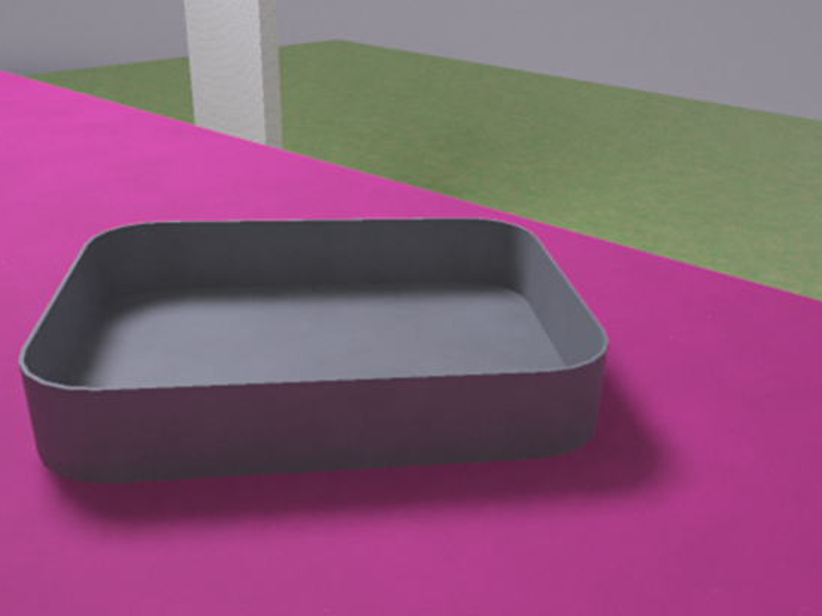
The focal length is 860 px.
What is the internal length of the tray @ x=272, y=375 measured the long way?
approx. 0.235 m

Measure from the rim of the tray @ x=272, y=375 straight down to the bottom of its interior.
approx. 0.040 m

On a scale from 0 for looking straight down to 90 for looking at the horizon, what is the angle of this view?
approx. 65°

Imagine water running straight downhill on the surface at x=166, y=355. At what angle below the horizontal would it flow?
approx. 0°

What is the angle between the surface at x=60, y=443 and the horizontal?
approx. 89°

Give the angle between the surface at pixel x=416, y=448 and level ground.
approx. 90°

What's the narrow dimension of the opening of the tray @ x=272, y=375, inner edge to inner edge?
approx. 0.182 m

